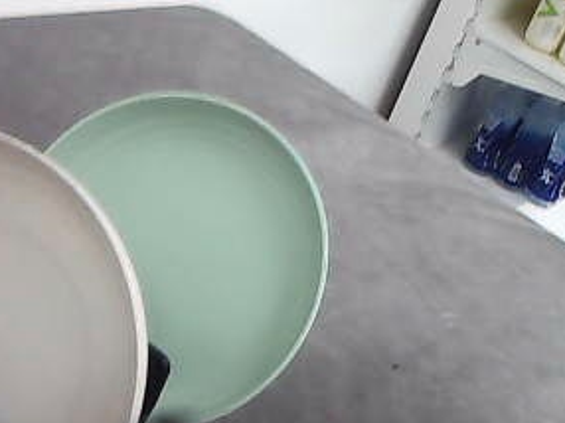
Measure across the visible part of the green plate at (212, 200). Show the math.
Physical size ≈ 19.2 cm
Opposite edges: (152, 96), (270, 381)
Apparent size = √((270 − 152)² + (381 − 96)²) = 308 px
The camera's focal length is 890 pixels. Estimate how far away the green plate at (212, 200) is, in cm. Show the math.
Depth = focal length × physical size / apparent size = 890 × 19.2 / 308 = 55.5 cm
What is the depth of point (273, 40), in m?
1.34
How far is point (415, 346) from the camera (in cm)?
73.2
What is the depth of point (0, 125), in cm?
74.3
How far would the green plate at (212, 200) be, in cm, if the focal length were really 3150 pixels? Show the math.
Depth = focal length × physical size / apparent size = 3150 × 19.2 / 308 = 196.4 cm
